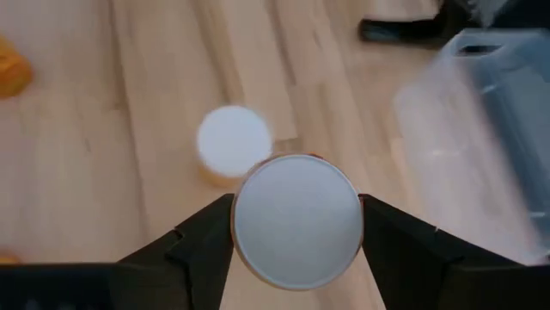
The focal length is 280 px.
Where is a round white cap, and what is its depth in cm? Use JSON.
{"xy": [296, 211], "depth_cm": 9.5}
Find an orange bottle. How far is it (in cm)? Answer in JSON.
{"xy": [15, 73], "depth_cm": 19.0}
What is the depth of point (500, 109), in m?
0.323
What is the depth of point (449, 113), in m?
0.313
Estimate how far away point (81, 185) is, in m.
0.195
